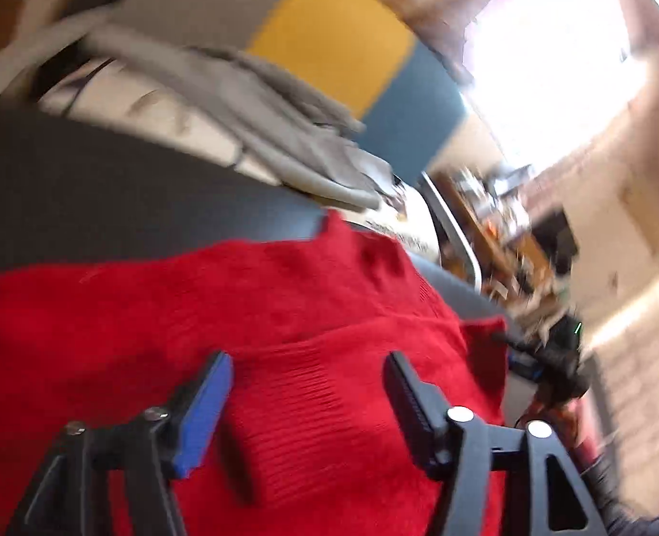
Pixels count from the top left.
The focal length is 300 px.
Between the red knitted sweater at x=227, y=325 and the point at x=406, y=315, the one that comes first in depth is the red knitted sweater at x=227, y=325.
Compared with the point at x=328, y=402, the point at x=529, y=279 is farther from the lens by 1646 mm.
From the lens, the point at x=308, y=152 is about 582 mm away.
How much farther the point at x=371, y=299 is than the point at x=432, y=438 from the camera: 207 mm.
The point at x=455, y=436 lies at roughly 65 mm from the camera.
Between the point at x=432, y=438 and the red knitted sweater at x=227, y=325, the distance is 134 mm.
